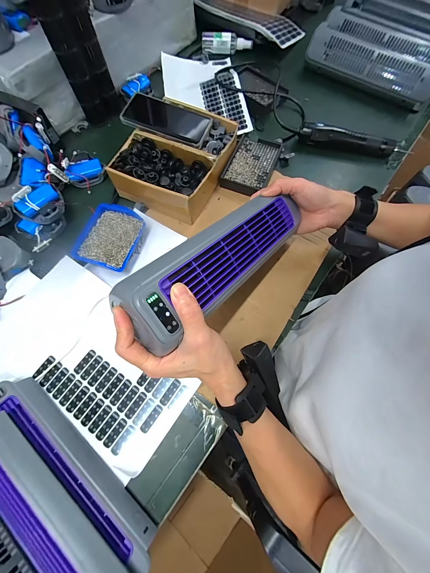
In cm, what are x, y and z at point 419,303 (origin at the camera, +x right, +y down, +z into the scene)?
(16.8, 1.4, 19.6)

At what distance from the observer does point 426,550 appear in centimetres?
13.4

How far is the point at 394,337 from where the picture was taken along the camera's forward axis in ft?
0.636

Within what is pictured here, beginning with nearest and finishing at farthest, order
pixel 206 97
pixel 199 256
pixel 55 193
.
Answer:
pixel 199 256, pixel 55 193, pixel 206 97

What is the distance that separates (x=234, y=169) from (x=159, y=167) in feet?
0.483

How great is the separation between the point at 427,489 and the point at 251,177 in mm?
476

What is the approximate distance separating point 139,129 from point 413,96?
2.045 feet

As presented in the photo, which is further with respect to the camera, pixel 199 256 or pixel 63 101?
pixel 63 101

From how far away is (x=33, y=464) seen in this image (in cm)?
29.6

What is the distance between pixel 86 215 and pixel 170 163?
0.627 ft

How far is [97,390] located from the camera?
35.0 centimetres

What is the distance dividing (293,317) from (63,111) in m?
0.633

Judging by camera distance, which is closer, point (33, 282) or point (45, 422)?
point (45, 422)

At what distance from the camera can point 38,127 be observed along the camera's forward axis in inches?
18.04

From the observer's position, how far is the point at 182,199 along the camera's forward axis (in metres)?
0.397

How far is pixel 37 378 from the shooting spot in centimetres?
35.4

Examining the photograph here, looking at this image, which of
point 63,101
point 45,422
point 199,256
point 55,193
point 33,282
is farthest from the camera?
point 63,101

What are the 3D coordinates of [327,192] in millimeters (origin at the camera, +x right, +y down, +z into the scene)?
(162, -135, 344)

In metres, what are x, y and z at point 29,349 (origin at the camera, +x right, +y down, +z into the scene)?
(-0.283, 0.097, 0.364)

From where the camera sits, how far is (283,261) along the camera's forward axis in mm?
427

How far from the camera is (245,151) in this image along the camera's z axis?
499 mm

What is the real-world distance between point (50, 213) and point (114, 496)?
17.11 inches

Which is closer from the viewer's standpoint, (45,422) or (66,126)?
(45,422)
